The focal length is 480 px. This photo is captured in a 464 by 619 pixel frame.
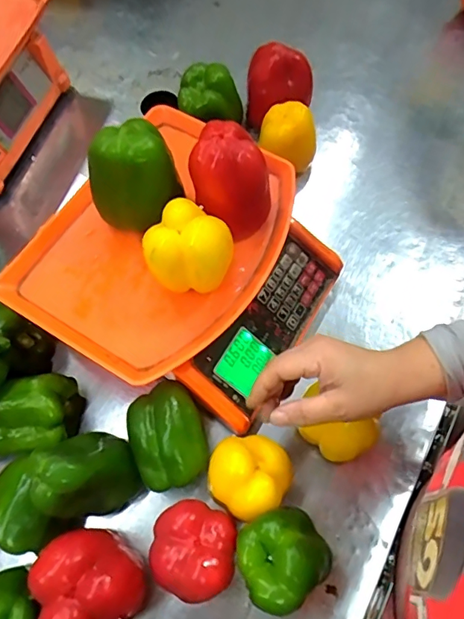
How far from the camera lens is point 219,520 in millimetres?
438

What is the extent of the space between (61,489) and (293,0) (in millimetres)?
1017

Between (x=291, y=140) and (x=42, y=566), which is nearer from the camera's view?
(x=42, y=566)

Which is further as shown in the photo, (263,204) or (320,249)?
(320,249)

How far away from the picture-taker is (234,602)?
46.0 centimetres

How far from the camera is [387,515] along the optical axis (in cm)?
48.2

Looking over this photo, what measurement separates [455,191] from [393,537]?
44.5cm

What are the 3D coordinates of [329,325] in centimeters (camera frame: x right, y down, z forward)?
(11.8, 1.9, 57.9)

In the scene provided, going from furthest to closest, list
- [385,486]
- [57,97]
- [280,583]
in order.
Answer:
[57,97] > [385,486] > [280,583]

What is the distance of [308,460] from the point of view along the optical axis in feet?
1.736

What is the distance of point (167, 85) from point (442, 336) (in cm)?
56.5

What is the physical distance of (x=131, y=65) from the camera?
29.72 inches

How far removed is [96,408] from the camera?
0.549 m

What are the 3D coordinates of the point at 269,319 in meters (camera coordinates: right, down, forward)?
(0.040, 0.010, 0.517)

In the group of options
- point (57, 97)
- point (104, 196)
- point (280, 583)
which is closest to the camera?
point (280, 583)

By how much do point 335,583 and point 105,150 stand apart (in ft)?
1.496

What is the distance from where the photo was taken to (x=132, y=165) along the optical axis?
40.3cm

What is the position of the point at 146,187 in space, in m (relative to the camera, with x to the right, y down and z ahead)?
(-0.076, -0.109, 0.425)

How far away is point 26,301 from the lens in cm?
46.1

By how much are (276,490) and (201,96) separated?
479 millimetres

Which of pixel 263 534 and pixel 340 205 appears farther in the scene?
pixel 340 205

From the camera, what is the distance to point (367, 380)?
37.8 centimetres

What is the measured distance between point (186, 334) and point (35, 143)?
44.6cm
